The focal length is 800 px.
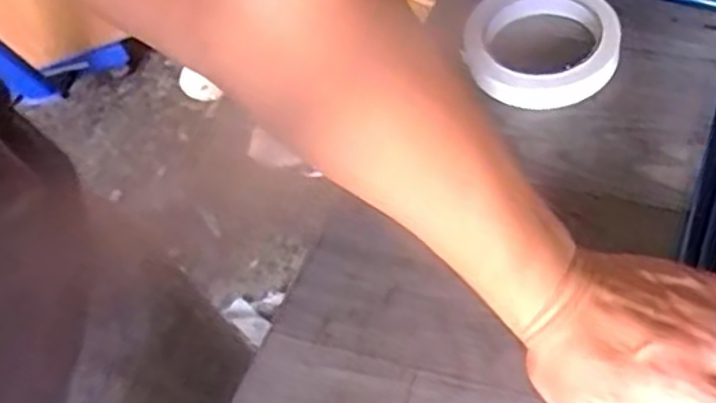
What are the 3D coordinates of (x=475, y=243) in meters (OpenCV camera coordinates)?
(0.051, 0.018, 0.349)

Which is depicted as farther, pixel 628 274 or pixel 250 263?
pixel 250 263

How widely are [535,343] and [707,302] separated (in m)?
0.08

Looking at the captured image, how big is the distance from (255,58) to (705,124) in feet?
0.96

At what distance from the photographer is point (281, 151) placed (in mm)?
1554

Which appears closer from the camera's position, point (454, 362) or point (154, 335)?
point (454, 362)

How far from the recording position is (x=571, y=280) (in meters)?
0.37

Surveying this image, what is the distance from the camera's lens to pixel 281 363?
1.402 ft

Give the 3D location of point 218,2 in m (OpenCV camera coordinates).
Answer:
(-0.043, -0.064, 0.264)

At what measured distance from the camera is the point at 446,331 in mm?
417

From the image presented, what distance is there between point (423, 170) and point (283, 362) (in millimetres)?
152

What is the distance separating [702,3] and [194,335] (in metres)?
0.43

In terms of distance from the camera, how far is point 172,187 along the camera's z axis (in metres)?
1.61

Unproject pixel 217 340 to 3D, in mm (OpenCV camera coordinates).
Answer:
(-102, 103, 653)

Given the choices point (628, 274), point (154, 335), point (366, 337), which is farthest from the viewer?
point (154, 335)

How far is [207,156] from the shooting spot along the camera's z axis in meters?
1.62

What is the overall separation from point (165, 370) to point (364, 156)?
0.32 meters

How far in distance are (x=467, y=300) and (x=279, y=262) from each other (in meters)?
1.01

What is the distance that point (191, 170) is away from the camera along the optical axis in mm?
1620

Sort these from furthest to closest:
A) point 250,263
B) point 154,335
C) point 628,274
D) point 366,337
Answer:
1. point 250,263
2. point 154,335
3. point 366,337
4. point 628,274

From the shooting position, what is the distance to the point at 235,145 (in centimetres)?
159.7

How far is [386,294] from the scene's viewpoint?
435mm
